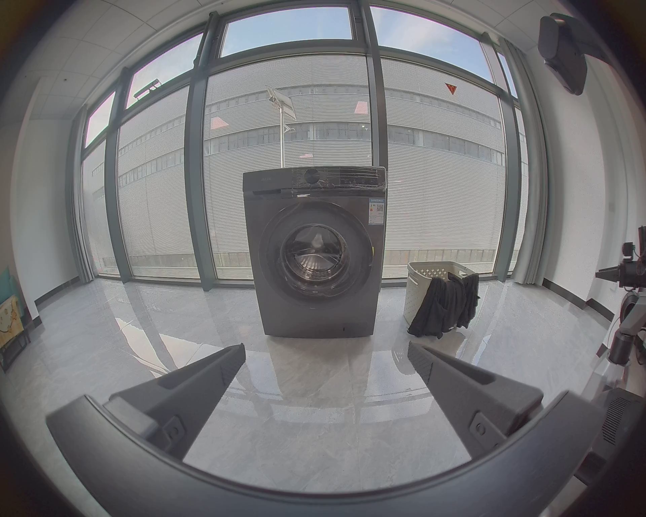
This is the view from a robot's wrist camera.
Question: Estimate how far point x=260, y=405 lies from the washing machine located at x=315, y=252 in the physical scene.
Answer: Approximately 0.623 m

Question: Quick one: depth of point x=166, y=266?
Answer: Approximately 1.422 m

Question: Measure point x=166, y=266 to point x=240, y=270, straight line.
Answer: Approximately 0.879 m

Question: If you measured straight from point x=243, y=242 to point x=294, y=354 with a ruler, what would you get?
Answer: Approximately 0.971 m

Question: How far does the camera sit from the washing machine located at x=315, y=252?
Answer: Approximately 0.702 m

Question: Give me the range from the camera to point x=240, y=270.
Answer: Approximately 1.421 m

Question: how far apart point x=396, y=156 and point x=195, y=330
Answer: Approximately 1.755 m

